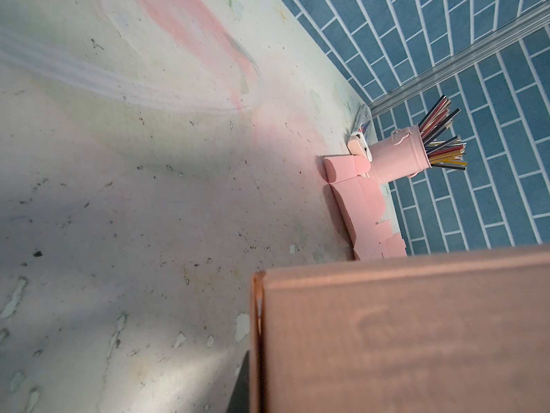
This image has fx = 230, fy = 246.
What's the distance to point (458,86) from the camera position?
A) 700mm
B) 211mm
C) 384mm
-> A) 700mm
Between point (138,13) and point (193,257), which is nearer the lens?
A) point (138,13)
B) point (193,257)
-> B) point (193,257)
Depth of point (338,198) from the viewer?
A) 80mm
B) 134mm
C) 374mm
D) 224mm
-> C) 374mm
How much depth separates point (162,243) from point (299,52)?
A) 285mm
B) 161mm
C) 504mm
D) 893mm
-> A) 285mm
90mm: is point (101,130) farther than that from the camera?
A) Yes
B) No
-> A) Yes
